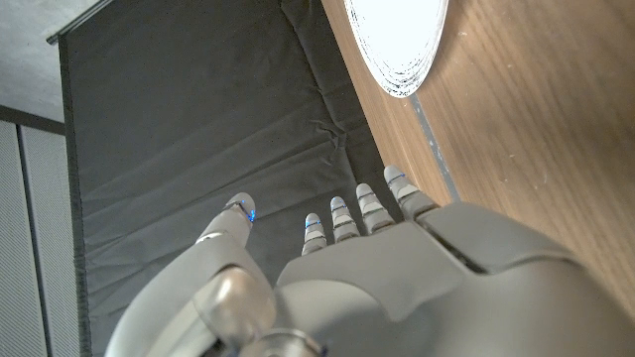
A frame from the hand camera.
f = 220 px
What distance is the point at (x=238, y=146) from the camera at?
57.4 cm
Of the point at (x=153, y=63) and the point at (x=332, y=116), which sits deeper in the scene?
the point at (x=153, y=63)
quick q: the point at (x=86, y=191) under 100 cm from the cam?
yes
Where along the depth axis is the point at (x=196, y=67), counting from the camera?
63.1 cm
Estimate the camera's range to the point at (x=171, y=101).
63.7 cm
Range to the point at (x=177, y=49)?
65.6 cm
